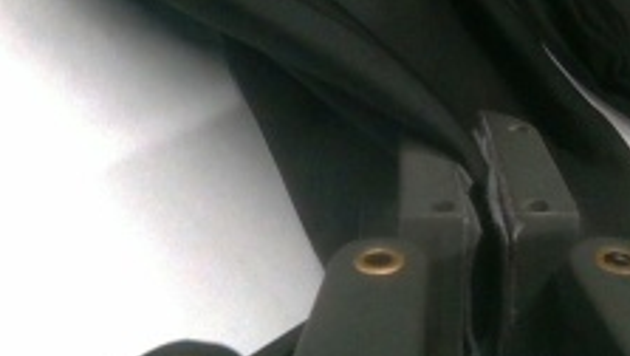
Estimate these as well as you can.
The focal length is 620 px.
1. How far into the scene is point x=515, y=38, counting from the camera? Tell me briefly.
Roughly 170 mm from the viewpoint.
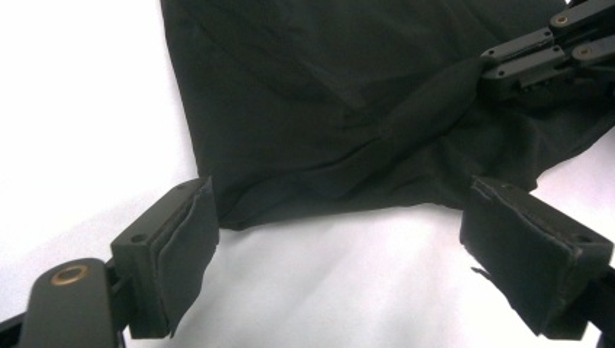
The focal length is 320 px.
2. How far into the scene is point x=240, y=108, counting from the camera? Tell me briefly.
Roughly 143 mm from the viewpoint.
